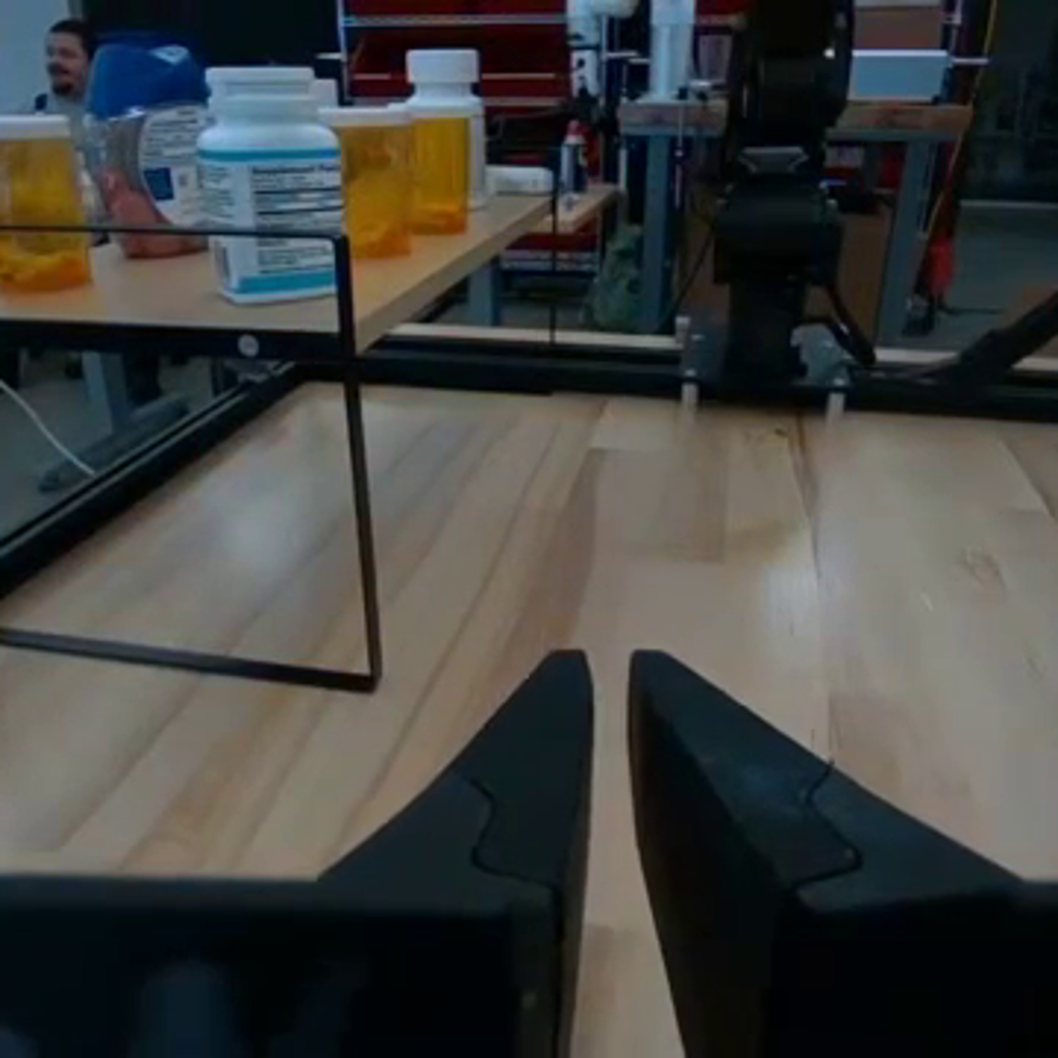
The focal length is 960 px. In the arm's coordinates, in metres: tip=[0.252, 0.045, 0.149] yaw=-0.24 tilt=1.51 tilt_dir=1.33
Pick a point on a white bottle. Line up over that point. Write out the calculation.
White bottle: pixel (265, 148)
Spot straight below the gripper: below the picture
Error right in the picture ≈ -0.110 m
Error up in the picture ≈ 0.278 m
Picture right, in the arm's axes = (cos(yaw), sin(yaw)) = (cos(-0.24), sin(-0.24)) = (0.971, -0.238)
Picture up, in the arm's axes = (-sin(yaw), cos(yaw)) = (0.238, 0.971)
Move = error right × picture right + error up × picture up = -0.110 × (0.971, -0.238) + 0.278 × (0.238, 0.971) = (-0.041, 0.296) m
New position = tip + move = (0.252, 0.045) + (-0.041, 0.296) = (0.211, 0.341) m
Distance to move = √((-0.041)² + 0.296²) = 0.299 m
Lined up to begin with (within 0.02 m)? 0.299 ≥ 0.02, so no
